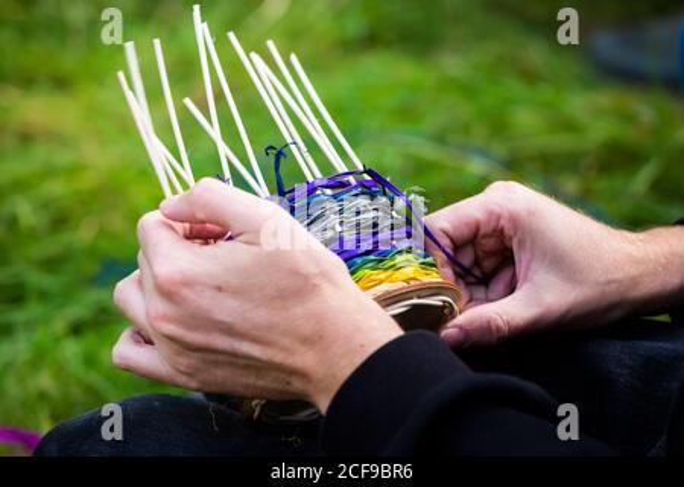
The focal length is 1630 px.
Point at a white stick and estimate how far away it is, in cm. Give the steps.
Position in the image: (233, 107)
Edge pixels: (202, 25), (266, 192)
Apparent size = √((266 - 202)² + (192 - 25)²) = 179 px
Physical size ≈ 9.5 cm
Depth = focal length × physical size / apparent size = 1630 × 9.5 / 179 = 86.5 cm
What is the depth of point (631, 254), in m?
0.83
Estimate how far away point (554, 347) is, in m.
0.81
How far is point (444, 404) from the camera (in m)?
0.67
